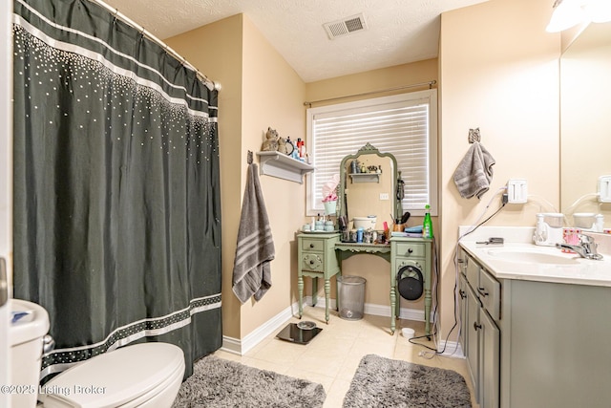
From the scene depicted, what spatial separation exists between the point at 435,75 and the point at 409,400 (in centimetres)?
274

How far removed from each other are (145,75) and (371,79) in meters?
2.21

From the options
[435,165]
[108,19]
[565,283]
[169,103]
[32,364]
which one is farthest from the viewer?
[435,165]

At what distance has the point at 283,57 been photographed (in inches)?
108

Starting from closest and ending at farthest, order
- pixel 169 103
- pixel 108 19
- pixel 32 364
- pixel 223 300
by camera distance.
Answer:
pixel 32 364
pixel 108 19
pixel 169 103
pixel 223 300

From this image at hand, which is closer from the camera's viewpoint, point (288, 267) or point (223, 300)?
point (223, 300)

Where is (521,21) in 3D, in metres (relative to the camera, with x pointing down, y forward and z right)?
(-1.27, 1.93, 1.51)

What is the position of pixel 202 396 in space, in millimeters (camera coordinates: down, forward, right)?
(1091, 1567, -584)

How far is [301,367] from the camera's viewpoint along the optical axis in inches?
74.6

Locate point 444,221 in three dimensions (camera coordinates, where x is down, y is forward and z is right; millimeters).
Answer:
(131, 2096, 1056)

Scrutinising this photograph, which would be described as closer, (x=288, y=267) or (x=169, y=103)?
(x=169, y=103)

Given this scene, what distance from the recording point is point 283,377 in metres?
1.75

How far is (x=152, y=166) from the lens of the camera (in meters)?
1.64

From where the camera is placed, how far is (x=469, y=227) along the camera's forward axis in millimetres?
2002

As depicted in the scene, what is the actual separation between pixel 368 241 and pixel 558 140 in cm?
161

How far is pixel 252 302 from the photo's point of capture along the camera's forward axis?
87.0 inches

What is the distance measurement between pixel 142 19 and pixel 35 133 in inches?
62.7

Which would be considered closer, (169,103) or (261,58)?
(169,103)

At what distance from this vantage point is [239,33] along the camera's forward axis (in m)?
2.13

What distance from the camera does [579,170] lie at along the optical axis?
1.68 metres

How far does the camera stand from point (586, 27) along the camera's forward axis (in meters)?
1.60

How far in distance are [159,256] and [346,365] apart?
1.43 m

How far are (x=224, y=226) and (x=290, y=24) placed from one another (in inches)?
68.3
